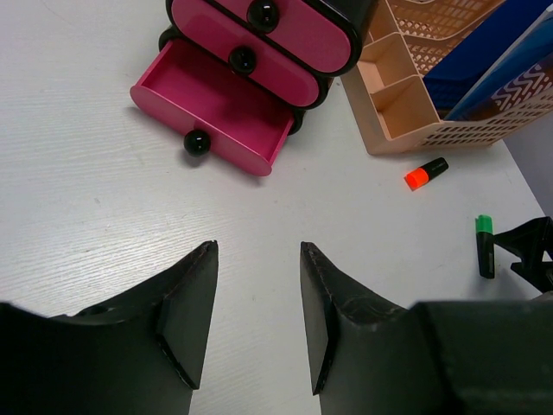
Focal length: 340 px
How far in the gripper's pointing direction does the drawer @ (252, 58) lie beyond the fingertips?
267 millimetres

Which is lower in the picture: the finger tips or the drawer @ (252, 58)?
the finger tips

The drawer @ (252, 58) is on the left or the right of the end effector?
left

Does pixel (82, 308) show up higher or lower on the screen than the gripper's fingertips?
lower

